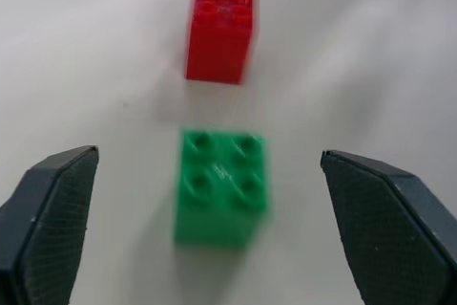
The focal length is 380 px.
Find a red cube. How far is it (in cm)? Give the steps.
Pixel: (220, 32)
Edge pixels: (190, 29), (252, 36)
Span in the image = √((252 − 190)² + (36 − 29)²) = 62 px
Actual span ≈ 3.0 cm
Depth = focal length × actual span ÷ span in the image = 380 × 3.0 ÷ 62 = 18.4 cm
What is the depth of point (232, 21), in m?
0.18
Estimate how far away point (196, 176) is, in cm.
12.6
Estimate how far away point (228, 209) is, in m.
0.12
